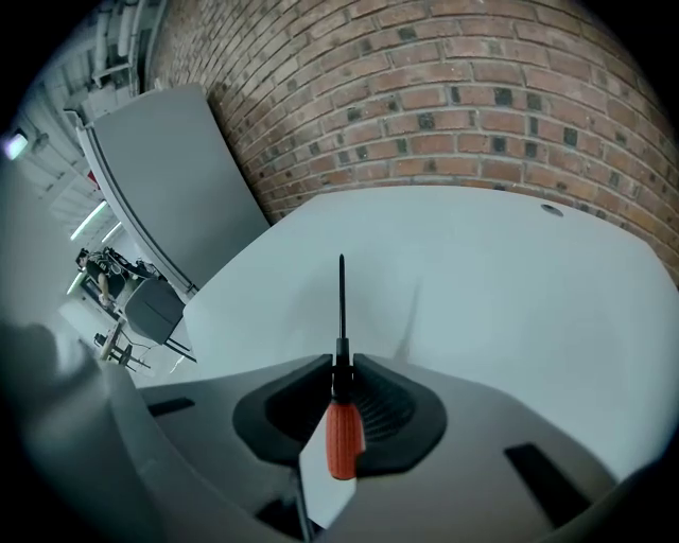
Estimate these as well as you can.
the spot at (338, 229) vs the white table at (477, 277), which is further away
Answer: The spot at (338, 229).
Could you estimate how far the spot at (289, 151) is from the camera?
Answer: Approximately 51.6 centimeters.
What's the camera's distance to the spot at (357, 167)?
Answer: Approximately 45.8 centimeters.
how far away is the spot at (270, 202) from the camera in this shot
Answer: Approximately 79.5 centimeters.
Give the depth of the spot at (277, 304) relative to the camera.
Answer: Approximately 22.3 centimeters.
